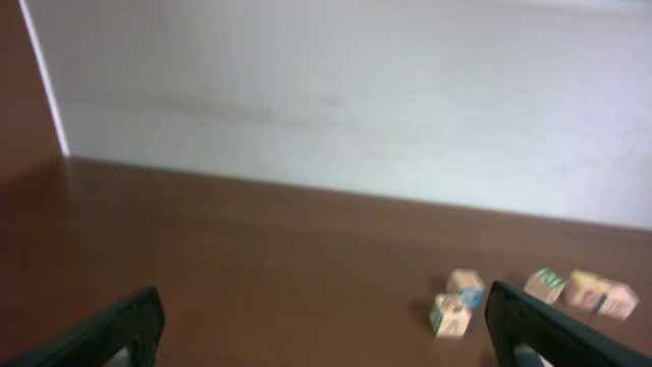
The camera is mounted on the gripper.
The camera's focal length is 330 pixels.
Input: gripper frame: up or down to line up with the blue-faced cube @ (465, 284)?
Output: down
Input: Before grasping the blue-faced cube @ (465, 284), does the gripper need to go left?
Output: no
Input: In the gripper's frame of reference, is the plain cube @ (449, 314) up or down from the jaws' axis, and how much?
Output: down: 20.4 cm
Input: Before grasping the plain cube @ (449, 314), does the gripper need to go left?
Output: no
